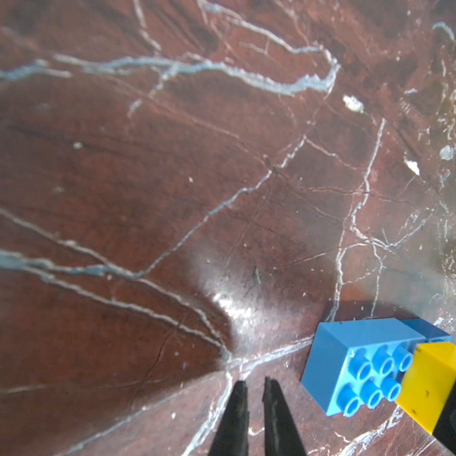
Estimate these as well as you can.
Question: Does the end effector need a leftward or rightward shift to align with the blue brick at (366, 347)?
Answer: right

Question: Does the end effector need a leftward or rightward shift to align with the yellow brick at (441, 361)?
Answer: right

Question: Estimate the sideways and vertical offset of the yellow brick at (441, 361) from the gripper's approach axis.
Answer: 96 mm right and 26 mm down

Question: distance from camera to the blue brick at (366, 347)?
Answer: about 120 mm

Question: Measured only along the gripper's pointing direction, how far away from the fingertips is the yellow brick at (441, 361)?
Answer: about 34 mm

